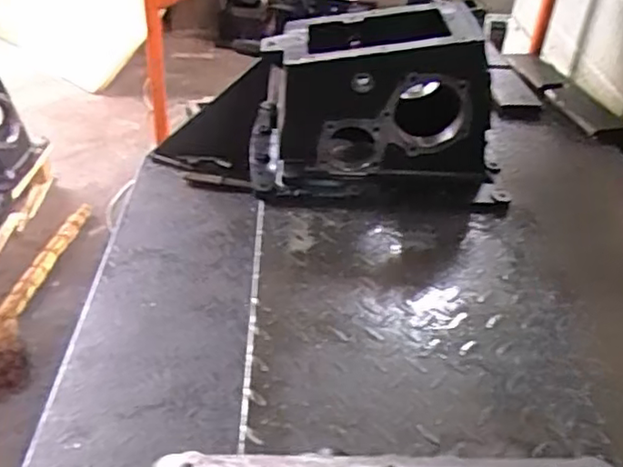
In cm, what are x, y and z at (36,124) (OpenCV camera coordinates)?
(-87.4, -35.3, 213.0)

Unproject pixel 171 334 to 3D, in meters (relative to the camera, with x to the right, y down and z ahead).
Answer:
(-0.226, 0.164, 1.087)

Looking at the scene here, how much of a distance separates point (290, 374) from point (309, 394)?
29 millimetres

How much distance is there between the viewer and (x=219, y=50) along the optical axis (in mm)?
2558

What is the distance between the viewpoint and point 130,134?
222.4 cm

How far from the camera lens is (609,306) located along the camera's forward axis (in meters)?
0.77

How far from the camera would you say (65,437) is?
940mm

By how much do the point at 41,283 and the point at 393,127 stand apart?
1054 mm

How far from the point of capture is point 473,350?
2.320ft

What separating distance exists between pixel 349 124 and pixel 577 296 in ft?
1.23

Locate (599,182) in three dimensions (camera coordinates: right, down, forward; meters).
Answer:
(0.457, -0.081, 0.990)

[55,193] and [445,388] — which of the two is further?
[55,193]

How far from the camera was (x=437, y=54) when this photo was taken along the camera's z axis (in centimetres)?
83.1

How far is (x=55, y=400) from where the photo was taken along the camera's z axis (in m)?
0.99

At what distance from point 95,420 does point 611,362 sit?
2.299ft

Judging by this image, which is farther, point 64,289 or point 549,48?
point 64,289

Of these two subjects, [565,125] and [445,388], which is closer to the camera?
[445,388]

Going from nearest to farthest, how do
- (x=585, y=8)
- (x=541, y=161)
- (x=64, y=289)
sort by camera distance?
(x=541, y=161) → (x=585, y=8) → (x=64, y=289)

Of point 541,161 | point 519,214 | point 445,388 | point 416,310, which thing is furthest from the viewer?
point 541,161

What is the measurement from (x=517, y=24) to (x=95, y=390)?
130.4cm

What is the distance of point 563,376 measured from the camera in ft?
2.25

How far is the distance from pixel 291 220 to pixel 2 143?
117.5cm

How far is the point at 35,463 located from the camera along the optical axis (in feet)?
2.94
